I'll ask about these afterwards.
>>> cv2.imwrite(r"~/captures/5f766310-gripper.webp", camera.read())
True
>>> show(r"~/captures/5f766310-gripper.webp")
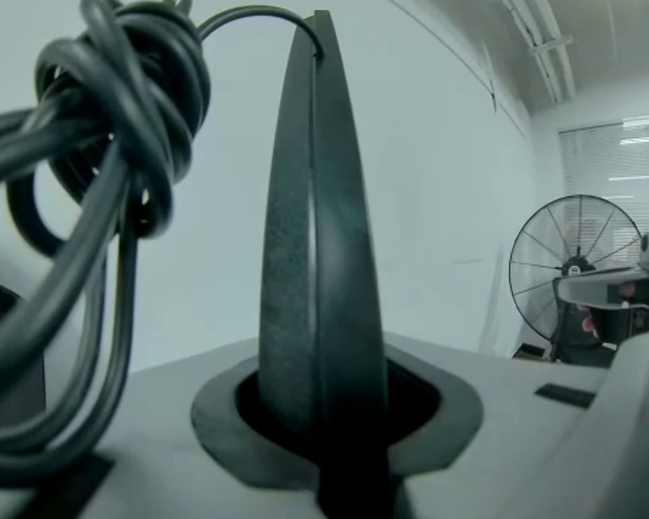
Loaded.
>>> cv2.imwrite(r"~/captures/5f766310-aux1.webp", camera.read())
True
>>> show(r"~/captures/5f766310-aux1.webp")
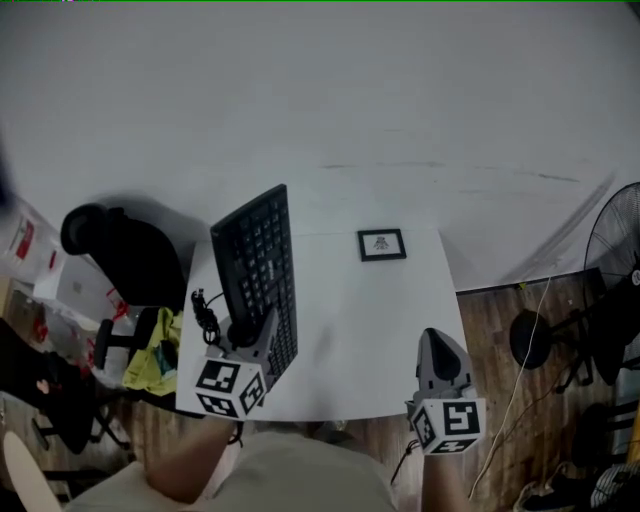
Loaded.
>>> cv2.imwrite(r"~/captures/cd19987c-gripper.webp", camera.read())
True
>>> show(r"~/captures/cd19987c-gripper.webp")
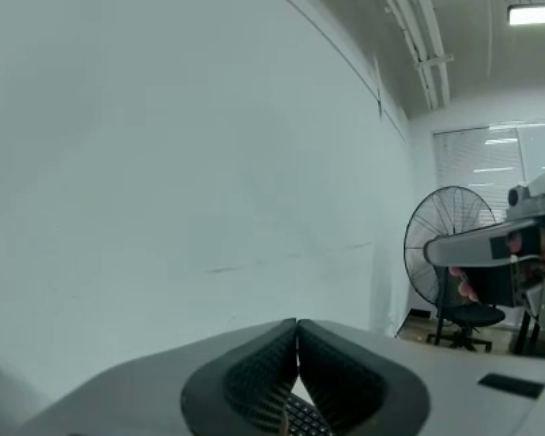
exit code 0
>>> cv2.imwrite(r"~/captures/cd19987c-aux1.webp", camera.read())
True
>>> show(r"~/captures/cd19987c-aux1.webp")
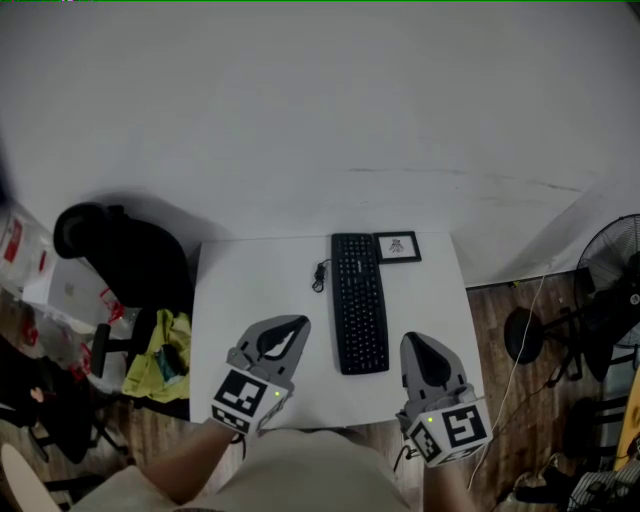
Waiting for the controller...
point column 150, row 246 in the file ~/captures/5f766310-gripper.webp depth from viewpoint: 312 millimetres
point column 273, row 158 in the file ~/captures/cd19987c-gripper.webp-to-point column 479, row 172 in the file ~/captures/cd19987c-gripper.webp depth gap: 984 millimetres
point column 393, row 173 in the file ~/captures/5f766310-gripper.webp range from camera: 549 millimetres
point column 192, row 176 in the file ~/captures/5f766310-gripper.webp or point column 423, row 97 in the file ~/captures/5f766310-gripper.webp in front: point column 192, row 176 in the file ~/captures/5f766310-gripper.webp
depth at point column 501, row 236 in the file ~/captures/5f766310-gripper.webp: 988 millimetres
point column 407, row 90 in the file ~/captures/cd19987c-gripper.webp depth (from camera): 1911 millimetres
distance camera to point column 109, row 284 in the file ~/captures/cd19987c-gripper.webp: 288 millimetres
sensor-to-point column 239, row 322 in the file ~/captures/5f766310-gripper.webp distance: 420 millimetres
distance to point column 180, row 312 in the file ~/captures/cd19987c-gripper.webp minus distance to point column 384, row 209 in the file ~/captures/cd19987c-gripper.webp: -815 millimetres
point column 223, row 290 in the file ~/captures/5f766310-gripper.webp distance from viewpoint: 392 millimetres
